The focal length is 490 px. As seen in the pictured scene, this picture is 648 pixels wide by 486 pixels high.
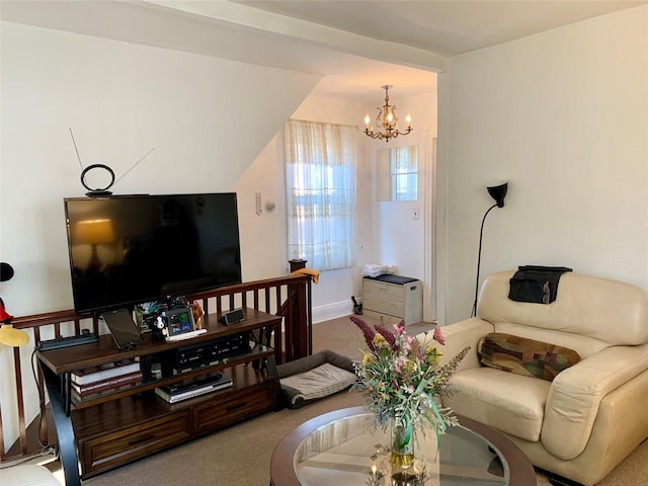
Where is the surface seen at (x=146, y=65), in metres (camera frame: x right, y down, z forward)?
(-1.16, -1.16, 3.19)

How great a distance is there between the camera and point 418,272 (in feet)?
18.8

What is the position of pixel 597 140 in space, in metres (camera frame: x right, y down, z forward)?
(1.72, -0.65, 3.09)

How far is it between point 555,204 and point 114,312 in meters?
2.88

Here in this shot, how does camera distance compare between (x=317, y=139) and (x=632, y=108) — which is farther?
(x=317, y=139)

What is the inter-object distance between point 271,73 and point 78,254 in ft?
6.80

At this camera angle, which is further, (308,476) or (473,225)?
(473,225)

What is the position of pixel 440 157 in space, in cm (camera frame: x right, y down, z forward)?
(96, -70, 402)

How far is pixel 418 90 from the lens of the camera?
5199 mm

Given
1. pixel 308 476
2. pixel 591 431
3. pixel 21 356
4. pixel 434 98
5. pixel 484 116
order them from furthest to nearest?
pixel 434 98, pixel 484 116, pixel 21 356, pixel 591 431, pixel 308 476

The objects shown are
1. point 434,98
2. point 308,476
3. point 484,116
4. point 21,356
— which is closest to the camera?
point 308,476

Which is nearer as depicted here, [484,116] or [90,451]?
[90,451]

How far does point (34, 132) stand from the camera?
284 centimetres

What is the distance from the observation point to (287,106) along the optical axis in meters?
3.96

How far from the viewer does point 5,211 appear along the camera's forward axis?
2.81 meters

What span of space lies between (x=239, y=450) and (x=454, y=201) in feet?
8.02

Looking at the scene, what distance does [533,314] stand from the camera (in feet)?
10.1

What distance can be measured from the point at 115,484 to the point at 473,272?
2813 millimetres

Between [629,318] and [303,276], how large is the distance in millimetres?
2206

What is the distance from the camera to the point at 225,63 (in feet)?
11.7

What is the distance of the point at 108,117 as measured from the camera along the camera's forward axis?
309 centimetres

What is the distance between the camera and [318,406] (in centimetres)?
343

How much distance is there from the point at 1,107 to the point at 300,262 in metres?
2.87
